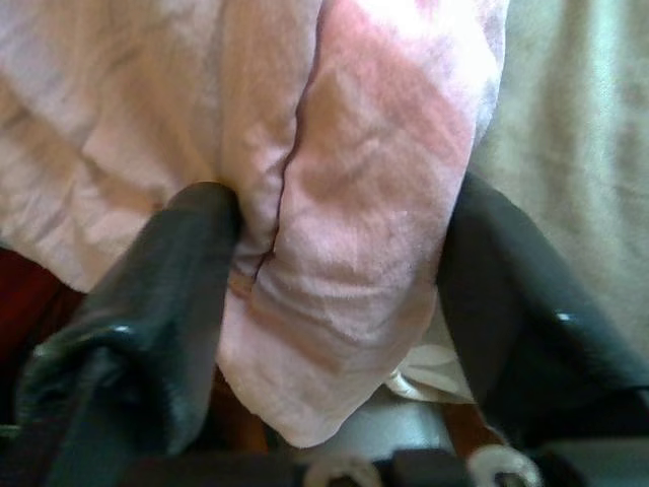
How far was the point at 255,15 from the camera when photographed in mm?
68

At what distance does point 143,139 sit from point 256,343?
0.059m

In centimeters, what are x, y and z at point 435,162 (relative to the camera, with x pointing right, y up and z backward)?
(2.0, 1.4, -7.2)

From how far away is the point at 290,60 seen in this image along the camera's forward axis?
68mm

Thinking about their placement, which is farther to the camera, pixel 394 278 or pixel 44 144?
pixel 44 144

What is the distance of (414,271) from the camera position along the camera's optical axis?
0.274 ft

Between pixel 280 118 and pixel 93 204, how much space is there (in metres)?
0.070

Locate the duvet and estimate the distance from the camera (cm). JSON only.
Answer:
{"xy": [345, 284], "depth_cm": 8.4}

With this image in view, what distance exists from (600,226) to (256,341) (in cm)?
8.8

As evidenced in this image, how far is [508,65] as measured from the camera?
0.088 metres

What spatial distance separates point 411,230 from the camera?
0.255ft

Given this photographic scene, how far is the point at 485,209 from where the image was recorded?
73mm

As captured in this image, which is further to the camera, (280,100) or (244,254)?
(244,254)

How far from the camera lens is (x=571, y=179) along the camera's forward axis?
0.296 feet

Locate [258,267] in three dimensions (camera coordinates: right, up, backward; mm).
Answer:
(-15, -6, -96)

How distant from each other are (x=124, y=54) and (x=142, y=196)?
0.035 m

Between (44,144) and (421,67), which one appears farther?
(44,144)

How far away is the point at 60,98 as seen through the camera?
97 millimetres
